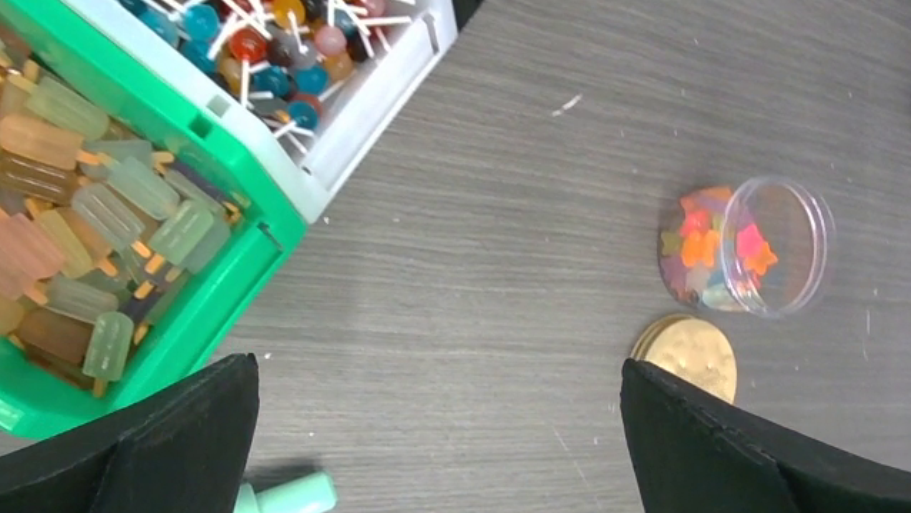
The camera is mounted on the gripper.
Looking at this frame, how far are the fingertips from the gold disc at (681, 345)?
Distance is 0.285m.
